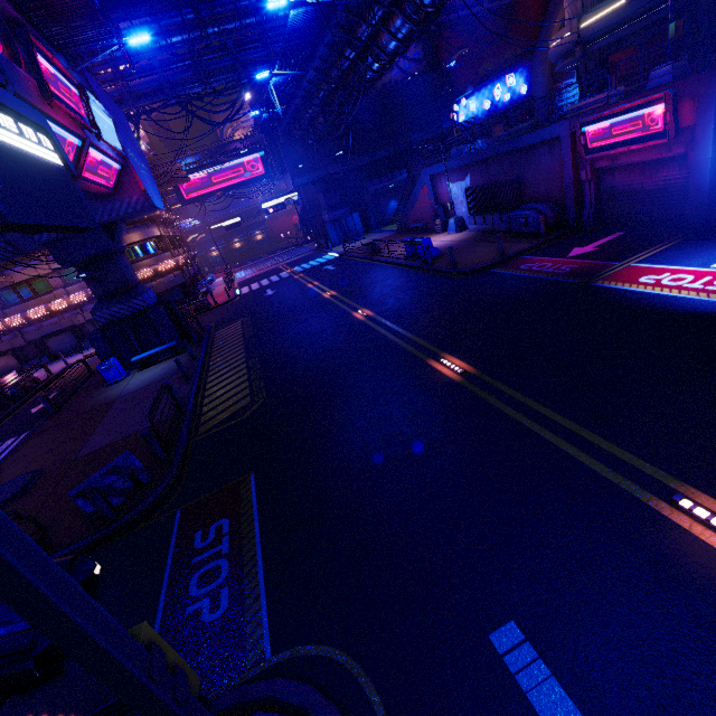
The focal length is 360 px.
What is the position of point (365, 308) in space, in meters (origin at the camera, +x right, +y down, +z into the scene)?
(0.35, -2.41, 17.36)

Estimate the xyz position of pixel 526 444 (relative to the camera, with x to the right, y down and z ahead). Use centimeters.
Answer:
(313, 161, 666)

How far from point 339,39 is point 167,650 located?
25669mm

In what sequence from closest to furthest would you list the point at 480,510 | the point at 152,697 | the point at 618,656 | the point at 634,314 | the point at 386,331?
1. the point at 152,697
2. the point at 618,656
3. the point at 480,510
4. the point at 634,314
5. the point at 386,331

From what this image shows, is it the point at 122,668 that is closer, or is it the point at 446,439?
the point at 122,668

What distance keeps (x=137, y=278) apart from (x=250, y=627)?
2167 cm

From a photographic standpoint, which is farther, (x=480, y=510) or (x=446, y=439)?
(x=446, y=439)

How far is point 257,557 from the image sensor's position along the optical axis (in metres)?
6.33

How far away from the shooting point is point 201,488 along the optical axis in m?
8.67

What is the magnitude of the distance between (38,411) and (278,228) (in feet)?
219

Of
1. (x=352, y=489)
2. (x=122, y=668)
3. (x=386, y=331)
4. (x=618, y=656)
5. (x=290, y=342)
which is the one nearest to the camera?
(x=122, y=668)

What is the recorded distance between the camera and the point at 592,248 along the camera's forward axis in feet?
48.1

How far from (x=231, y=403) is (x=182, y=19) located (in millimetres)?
25997

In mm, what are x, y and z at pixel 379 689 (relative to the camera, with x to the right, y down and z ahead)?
(252, 3833, 4137)

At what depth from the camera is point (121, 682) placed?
7.97 feet

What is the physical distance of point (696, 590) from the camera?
4023mm

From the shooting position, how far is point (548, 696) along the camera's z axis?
3.65 meters

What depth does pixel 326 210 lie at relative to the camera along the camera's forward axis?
135 ft

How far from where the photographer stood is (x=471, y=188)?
22922mm

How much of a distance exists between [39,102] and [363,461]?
41.6ft

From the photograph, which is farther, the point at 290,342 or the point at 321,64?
the point at 321,64

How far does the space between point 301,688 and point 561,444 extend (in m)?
5.36

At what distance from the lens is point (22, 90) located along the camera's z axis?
8844mm
